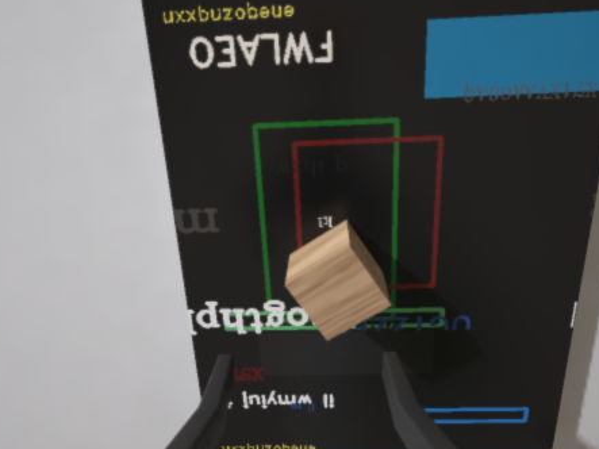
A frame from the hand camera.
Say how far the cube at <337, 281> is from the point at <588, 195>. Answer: 101 millimeters.
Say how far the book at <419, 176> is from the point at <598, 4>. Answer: 79 millimeters.
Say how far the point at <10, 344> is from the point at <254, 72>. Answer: 172 millimeters.
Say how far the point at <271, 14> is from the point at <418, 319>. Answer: 132 millimeters.
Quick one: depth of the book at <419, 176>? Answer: 179 millimeters.
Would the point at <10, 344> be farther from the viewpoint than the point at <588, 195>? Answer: Yes.
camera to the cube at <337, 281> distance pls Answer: 166 millimeters.
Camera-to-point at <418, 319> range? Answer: 201 millimeters.
